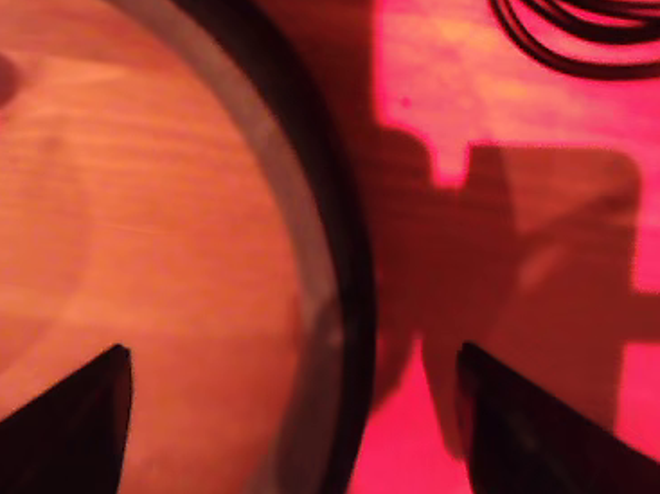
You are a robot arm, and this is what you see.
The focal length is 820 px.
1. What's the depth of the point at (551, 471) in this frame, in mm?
99
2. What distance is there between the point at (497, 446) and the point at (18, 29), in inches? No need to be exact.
4
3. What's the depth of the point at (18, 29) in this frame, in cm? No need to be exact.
15
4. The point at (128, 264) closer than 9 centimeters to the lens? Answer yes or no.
no
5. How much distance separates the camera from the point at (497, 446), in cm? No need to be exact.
12
